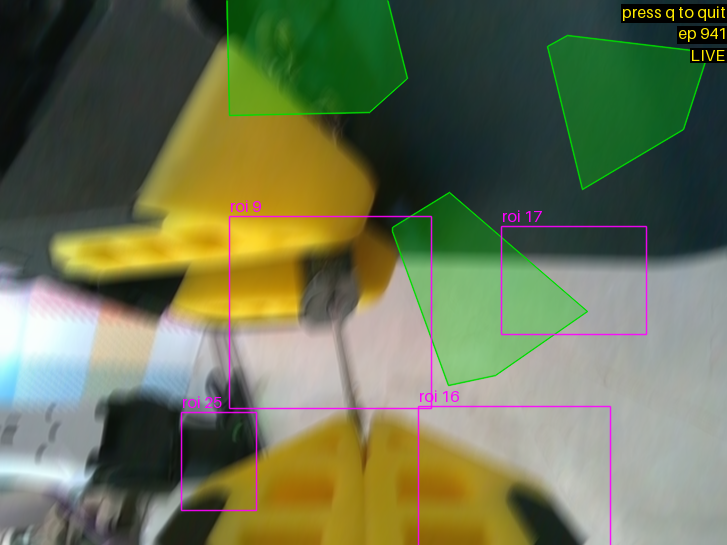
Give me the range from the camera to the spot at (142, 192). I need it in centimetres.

7.1 centimeters

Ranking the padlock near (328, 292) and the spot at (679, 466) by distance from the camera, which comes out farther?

The spot at (679, 466)

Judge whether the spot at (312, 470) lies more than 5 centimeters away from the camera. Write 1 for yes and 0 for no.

1

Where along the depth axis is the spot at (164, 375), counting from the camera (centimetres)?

76.5 centimeters

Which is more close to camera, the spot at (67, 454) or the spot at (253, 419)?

The spot at (67, 454)

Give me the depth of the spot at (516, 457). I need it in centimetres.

19.7 centimeters

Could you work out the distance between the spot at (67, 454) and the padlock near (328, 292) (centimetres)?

38.9 centimeters

